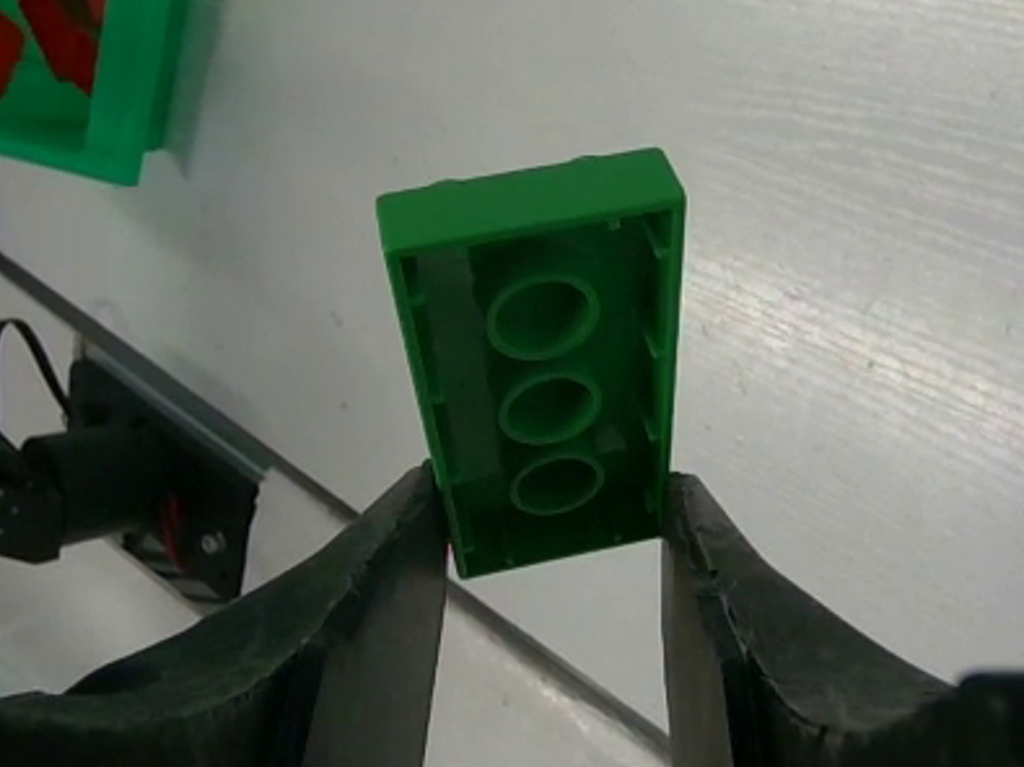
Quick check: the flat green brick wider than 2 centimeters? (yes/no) Yes
